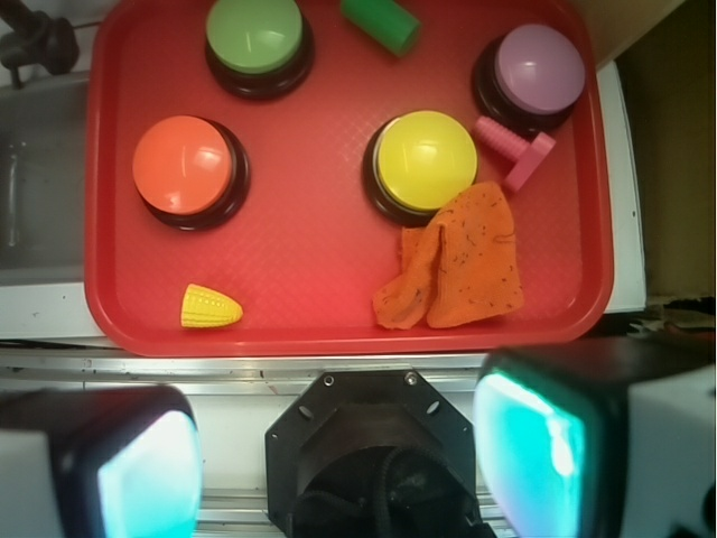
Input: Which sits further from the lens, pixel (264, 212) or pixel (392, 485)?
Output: Pixel (264, 212).
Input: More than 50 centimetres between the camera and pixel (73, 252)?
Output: No.
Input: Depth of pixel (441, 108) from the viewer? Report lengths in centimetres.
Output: Approx. 29.8 centimetres.
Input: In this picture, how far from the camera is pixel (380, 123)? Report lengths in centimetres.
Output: Approx. 29.6 centimetres.
